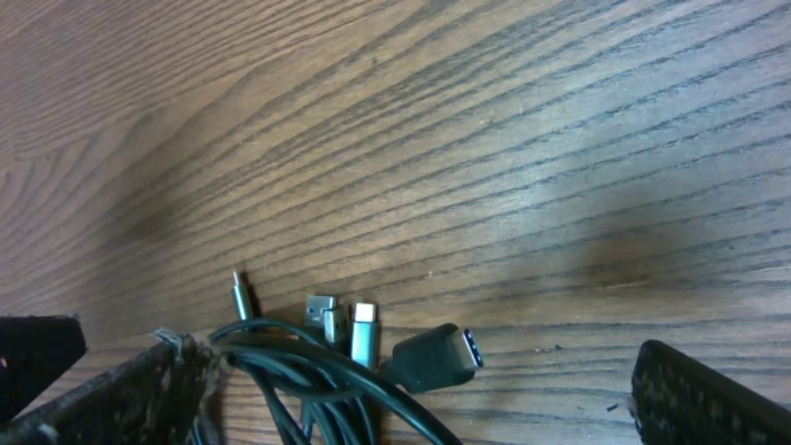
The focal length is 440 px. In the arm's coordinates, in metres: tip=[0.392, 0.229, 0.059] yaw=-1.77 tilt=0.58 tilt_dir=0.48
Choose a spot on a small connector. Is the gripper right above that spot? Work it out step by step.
Small connector: pixel (436, 362)
Spot straight below the gripper: (427, 358)
Offset right in the image ≈ 0.002 m
Offset up in the image ≈ 0.000 m
Image right, in the arm's axes = (cos(yaw), sin(yaw)) = (cos(-1.77), sin(-1.77)) = (-0.198, -0.980)
Image up, in the arm's axes = (-sin(yaw), cos(yaw)) = (0.980, -0.198)
Move = offset right × image right + offset up × image up = 0.002 × (-0.198, -0.980) + 0.000 × (0.980, -0.198) = (0.000, -0.002) m
Goal = tip + move = (0.392, 0.229) + (0.000, -0.002) = (0.392, 0.227) m
Length of the move = √(0.000² + (-0.002)²) = 0.002 m
Lined up (within 0.02 m)? 0.002 < 0.02, so yes
